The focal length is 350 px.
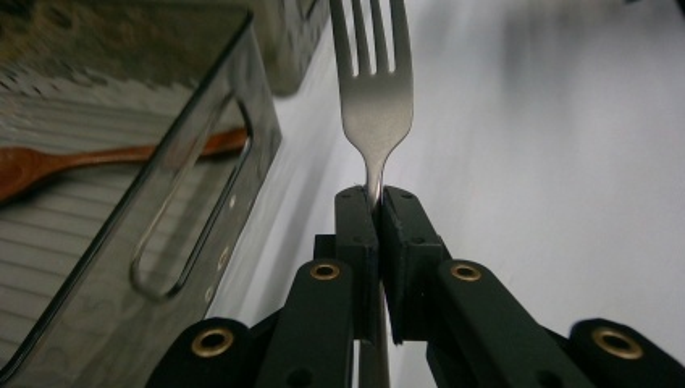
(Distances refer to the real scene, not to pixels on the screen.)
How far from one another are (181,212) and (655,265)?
22.9cm

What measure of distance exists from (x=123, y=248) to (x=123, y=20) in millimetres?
133

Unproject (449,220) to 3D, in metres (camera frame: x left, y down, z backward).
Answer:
(-0.053, 0.013, -0.175)

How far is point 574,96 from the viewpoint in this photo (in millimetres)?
217

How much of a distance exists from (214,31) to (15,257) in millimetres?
151

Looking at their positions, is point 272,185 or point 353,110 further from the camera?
point 272,185

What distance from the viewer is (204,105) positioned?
12.7 cm

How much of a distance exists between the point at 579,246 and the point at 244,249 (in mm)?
159

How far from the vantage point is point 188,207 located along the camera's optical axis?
7.31 inches

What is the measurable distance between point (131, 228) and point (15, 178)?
0.465 ft

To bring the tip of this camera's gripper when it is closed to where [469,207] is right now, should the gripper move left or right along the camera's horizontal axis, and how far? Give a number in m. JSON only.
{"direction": "right", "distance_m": 0.055}

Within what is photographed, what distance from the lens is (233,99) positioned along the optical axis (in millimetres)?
145

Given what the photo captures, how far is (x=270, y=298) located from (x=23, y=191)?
149 mm

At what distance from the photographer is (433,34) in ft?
0.850

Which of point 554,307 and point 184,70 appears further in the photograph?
point 184,70

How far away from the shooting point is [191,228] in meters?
0.179

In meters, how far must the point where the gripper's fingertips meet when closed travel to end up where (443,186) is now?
0.086

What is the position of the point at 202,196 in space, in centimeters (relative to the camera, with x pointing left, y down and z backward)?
(7.6, 0.1, -18.9)

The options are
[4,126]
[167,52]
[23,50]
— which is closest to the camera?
[167,52]

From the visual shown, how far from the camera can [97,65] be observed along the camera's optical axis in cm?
20.4

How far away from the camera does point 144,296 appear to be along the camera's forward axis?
4.41 inches

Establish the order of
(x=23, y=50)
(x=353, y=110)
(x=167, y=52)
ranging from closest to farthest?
(x=353, y=110) < (x=167, y=52) < (x=23, y=50)

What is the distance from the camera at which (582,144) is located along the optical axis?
196 millimetres

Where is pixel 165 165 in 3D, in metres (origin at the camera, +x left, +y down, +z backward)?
(0.057, -0.009, -0.112)

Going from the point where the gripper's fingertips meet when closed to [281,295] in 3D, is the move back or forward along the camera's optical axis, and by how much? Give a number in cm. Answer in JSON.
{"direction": "forward", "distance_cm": 4.5}

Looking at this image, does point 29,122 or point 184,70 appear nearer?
point 184,70

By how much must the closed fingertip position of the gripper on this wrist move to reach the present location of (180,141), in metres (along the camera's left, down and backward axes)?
(0.064, -0.025, -0.003)
